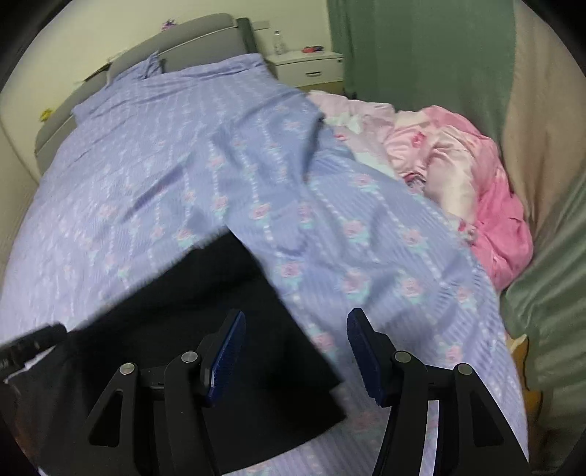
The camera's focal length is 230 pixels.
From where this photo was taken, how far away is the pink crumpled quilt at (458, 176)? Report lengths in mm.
472

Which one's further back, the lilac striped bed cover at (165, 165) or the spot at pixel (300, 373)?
lilac striped bed cover at (165, 165)

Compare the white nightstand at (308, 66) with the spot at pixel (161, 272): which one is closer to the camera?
spot at pixel (161, 272)

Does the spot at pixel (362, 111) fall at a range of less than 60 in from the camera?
Yes

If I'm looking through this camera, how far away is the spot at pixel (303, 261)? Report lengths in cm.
22.5

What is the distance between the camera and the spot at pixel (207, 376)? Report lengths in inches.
2.6

